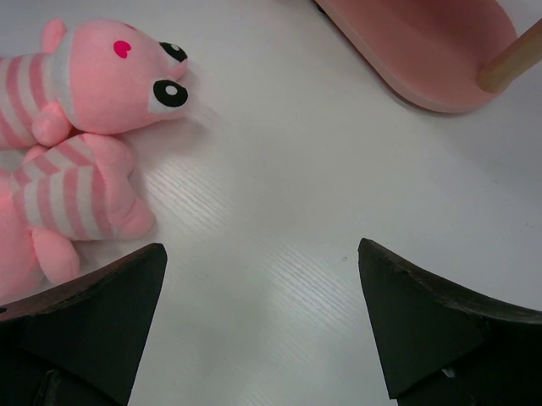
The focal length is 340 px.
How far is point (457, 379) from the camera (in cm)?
7.2
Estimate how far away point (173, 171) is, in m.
0.33
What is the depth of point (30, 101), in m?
0.27
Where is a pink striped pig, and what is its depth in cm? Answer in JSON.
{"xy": [102, 78], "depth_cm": 26.0}
